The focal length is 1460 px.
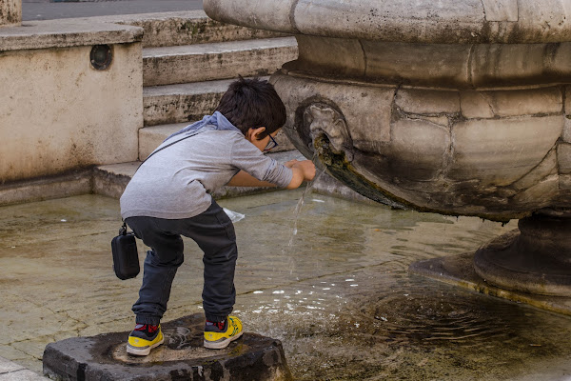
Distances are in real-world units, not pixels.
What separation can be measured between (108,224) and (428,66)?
321 cm

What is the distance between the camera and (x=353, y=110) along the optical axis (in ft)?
14.8

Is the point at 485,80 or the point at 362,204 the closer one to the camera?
the point at 485,80

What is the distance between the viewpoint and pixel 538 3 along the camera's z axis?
4.03 m

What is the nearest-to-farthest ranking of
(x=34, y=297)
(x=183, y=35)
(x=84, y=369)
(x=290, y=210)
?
(x=84, y=369), (x=34, y=297), (x=290, y=210), (x=183, y=35)

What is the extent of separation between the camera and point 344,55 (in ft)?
15.3

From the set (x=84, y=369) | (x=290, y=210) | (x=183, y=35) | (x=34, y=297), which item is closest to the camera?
(x=84, y=369)

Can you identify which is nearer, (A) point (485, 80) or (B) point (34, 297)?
(A) point (485, 80)

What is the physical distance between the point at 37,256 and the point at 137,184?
7.40 ft

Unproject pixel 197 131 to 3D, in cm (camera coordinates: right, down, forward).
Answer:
(-26, -17, 432)

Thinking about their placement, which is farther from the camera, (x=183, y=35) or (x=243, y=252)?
(x=183, y=35)

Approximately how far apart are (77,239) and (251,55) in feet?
9.57

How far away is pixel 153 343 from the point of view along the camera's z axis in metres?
4.36

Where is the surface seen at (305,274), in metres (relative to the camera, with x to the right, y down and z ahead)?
(0.08, 0.35, 6.02)

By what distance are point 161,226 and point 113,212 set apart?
3.47 metres

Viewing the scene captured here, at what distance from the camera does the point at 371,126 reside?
4.46m

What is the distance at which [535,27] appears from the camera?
13.2ft

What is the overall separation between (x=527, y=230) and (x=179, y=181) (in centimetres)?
182

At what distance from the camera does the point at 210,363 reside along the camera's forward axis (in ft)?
13.8

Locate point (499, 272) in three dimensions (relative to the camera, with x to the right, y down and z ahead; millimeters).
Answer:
(809, 312, 5541)

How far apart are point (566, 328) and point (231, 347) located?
1303mm

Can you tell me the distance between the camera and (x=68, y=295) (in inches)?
220

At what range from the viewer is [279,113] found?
4.43 meters
